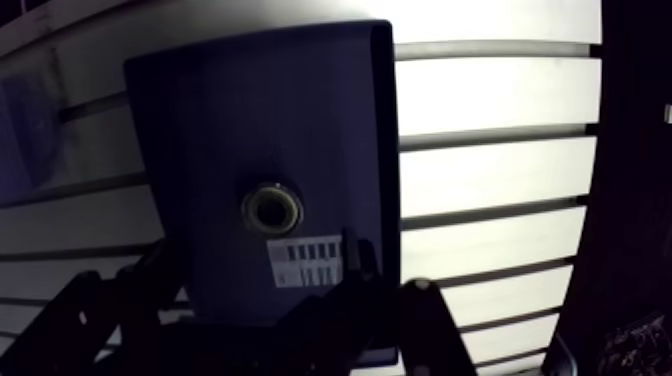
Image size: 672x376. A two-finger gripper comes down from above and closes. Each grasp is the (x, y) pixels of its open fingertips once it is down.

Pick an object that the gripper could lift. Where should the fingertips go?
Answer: [[226, 193], [320, 224]]

